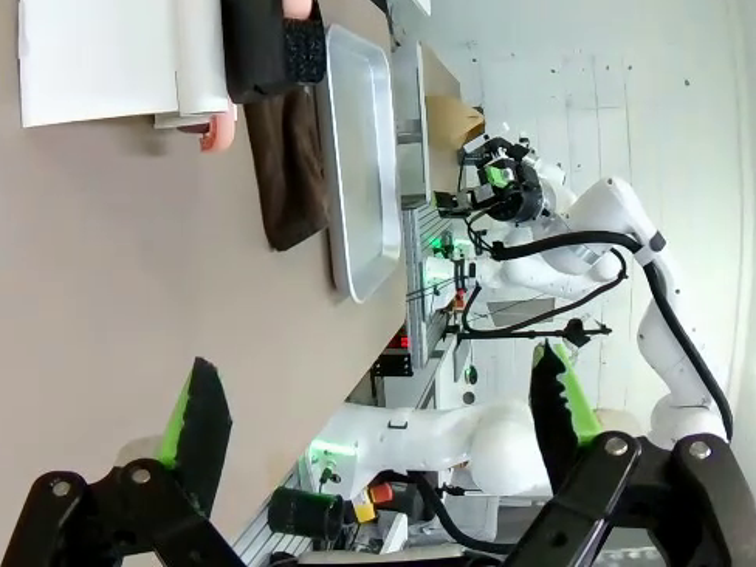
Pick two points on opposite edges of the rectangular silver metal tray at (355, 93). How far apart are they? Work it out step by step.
Actual size ≈ 37.2 cm
Edge pixels: (349, 32), (371, 294)
Size in the image = √((371 − 349)² + (294 − 32)²) = 263 px
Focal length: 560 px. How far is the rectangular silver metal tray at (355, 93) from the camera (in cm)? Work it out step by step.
Distance from the camera = focal length × actual size / size in the image = 560 × 37.2 / 263 = 79.2 cm
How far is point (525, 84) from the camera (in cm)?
399.1
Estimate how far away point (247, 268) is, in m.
0.50
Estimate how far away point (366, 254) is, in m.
0.85
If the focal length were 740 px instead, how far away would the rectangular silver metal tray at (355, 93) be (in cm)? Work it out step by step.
Distance from the camera = focal length × actual size / size in the image = 740 × 37.2 / 263 = 104.7 cm
